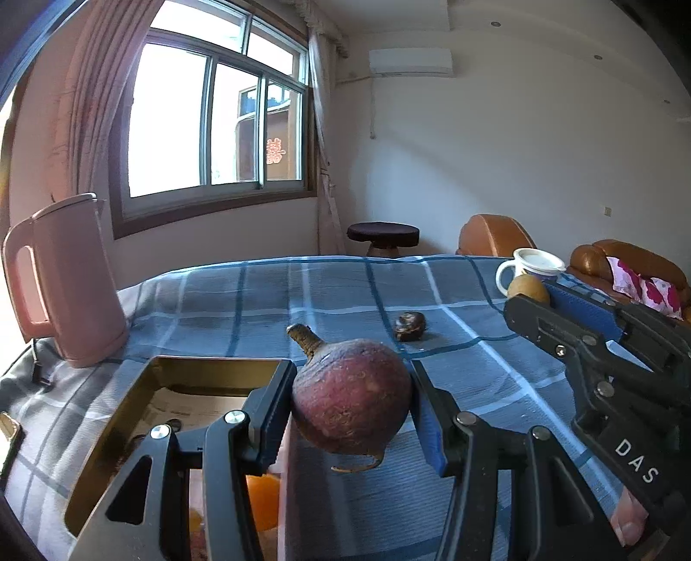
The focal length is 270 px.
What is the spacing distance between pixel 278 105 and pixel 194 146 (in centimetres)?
98.2

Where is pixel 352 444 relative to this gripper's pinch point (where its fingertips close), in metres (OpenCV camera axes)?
(0.002, 0.017, -0.047)

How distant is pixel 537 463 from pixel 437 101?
2.740 metres

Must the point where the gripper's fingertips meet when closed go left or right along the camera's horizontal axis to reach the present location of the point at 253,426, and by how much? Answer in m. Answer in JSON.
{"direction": "left", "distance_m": 0.029}

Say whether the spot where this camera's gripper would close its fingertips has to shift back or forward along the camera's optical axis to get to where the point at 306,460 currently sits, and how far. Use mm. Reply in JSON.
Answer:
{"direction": "forward", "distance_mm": 41}

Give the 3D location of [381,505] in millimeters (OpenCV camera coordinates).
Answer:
(22, 137, 135)

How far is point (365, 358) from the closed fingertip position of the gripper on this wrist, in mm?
40

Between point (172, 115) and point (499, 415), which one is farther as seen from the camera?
point (172, 115)

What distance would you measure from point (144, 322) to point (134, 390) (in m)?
0.221

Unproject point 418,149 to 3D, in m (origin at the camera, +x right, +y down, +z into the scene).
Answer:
(0.661, -1.397, 2.155)

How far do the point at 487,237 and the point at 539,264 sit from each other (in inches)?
41.26

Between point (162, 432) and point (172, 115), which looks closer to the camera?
point (162, 432)

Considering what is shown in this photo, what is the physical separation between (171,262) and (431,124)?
237.3 cm

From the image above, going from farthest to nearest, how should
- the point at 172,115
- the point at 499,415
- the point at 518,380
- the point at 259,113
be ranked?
the point at 259,113, the point at 172,115, the point at 518,380, the point at 499,415

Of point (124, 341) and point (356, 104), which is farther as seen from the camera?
point (356, 104)

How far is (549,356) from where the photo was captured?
0.271 m

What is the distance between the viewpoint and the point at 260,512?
0.317ft

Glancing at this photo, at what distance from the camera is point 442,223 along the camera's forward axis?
2.366m

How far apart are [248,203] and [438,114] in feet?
6.187

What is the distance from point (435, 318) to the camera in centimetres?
37.4

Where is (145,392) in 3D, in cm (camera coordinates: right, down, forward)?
(-18.7, 8.8, 18.2)

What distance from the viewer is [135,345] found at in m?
0.281

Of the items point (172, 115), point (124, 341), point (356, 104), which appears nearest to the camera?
point (124, 341)

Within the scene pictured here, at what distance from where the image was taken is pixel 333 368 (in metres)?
0.091

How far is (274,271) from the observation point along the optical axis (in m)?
0.416

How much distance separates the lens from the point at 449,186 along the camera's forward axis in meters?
2.202

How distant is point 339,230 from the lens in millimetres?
2507
